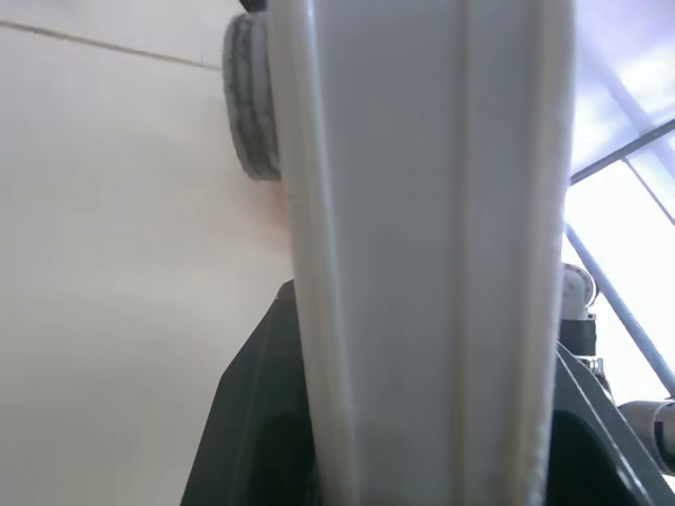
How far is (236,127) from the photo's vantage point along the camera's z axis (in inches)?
2.43

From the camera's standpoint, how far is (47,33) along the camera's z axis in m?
0.28

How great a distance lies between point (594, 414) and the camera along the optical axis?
0.211ft

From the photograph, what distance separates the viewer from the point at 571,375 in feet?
0.23

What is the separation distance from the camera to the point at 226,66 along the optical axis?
6.1 centimetres

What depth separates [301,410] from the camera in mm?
61

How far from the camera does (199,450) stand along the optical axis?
58 millimetres
